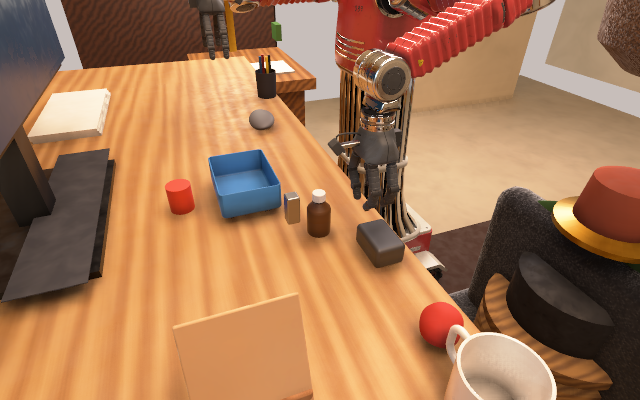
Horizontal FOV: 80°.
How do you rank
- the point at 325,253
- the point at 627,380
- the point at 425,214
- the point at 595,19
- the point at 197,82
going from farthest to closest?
the point at 595,19 > the point at 425,214 > the point at 197,82 > the point at 627,380 > the point at 325,253

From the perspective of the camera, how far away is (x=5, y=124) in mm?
602

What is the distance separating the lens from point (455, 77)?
338.2cm

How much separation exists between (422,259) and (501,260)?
0.400m

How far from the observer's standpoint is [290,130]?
120.7 cm

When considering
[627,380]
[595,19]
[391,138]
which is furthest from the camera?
[595,19]

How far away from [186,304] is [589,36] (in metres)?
5.276

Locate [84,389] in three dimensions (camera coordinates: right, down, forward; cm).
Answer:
(-31.2, 25.1, 50.8)

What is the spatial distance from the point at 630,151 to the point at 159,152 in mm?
3247

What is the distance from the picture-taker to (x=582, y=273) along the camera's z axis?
1.006 metres

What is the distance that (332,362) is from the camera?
0.544 meters

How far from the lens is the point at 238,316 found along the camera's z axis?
14.28 inches

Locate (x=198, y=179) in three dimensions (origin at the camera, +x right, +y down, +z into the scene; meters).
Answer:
(-0.303, -0.051, 0.956)

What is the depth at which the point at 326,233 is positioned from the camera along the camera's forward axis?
0.769 m

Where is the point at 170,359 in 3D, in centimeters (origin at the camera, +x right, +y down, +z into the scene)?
(-21.2, 22.7, 54.6)

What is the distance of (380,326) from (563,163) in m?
2.645

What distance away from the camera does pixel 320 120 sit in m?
3.262

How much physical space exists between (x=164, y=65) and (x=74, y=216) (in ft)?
4.149

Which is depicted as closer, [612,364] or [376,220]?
[376,220]

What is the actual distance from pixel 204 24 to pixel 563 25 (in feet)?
16.525

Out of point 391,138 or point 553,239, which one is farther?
point 553,239

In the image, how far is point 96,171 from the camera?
92.5 cm

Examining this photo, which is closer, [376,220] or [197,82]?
[376,220]
